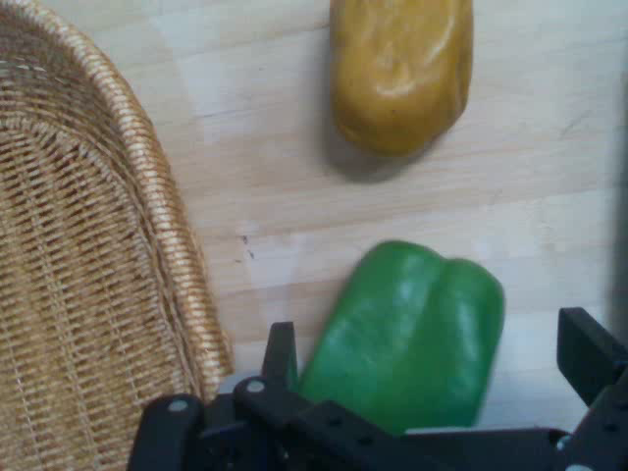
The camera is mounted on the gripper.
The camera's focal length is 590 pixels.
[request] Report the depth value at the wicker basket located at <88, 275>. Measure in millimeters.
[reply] Estimated at 297 millimeters.
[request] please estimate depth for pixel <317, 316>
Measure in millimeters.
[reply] Pixel <317, 316> sits about 280 millimeters away.
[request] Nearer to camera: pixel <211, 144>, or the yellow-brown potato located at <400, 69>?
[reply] Looks like the yellow-brown potato located at <400, 69>.
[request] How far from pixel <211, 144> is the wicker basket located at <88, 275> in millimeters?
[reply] Around 89 millimeters, point to point.
